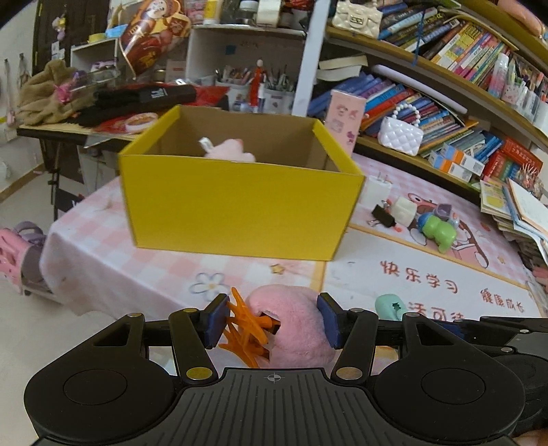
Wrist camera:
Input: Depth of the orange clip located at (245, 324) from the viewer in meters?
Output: It's about 0.124 m away.
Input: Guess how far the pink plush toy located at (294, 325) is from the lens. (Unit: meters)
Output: Somewhere near 0.122 m.
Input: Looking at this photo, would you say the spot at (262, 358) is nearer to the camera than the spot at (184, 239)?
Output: Yep
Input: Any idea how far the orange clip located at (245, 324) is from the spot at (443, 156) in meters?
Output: Around 0.759 m, point to point.
